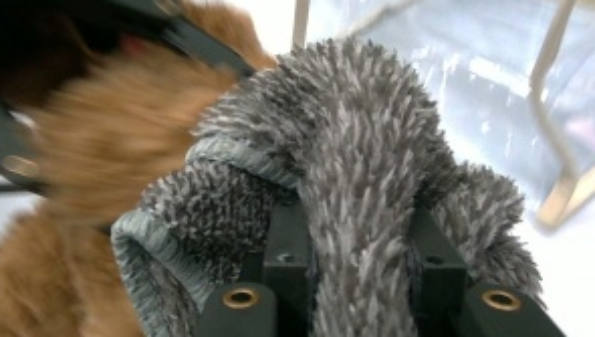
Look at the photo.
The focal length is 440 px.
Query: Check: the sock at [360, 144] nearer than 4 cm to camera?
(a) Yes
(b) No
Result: b
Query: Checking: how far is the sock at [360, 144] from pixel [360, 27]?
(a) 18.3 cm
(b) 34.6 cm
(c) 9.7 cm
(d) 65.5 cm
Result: b
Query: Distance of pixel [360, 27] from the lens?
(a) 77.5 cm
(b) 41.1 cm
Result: b
